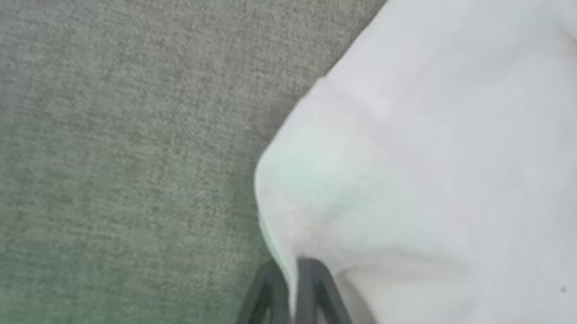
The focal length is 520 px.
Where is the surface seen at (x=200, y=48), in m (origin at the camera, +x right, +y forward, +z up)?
(-0.019, 0.119, 0.025)

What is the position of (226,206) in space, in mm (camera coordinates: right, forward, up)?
(-13, 108, -10)

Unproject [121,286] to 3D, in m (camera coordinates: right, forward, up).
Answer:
(-0.032, 0.097, -0.024)

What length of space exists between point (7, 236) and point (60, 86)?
32mm

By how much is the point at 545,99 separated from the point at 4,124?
122 millimetres

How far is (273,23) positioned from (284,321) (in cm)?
7.4

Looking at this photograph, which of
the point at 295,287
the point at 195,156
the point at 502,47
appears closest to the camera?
the point at 295,287

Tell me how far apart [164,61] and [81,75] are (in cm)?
1.7

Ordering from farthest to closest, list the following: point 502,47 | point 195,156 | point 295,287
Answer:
point 502,47 > point 195,156 > point 295,287

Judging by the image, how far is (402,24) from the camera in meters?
0.131

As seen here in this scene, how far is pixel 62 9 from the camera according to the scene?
0.373 feet

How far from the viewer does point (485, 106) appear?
12.4cm

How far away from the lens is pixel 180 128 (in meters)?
0.111

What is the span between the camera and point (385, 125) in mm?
115

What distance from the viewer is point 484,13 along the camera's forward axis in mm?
135

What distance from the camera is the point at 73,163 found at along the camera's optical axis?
0.337 ft

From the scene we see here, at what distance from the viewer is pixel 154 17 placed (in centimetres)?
11.9

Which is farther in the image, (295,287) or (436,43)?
(436,43)

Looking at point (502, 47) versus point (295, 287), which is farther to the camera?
point (502, 47)

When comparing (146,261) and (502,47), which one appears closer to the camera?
(146,261)

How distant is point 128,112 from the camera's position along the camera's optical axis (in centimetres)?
10.9

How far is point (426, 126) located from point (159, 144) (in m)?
0.059
